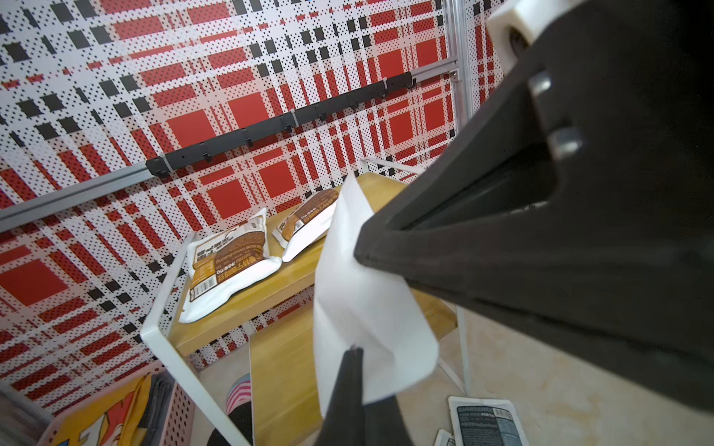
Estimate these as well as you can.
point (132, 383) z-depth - 51.7 cm
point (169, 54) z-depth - 44.9 cm
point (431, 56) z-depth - 67.0 cm
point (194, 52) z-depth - 46.4 cm
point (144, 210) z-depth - 50.6 cm
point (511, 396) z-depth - 39.6 cm
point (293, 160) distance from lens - 60.5 cm
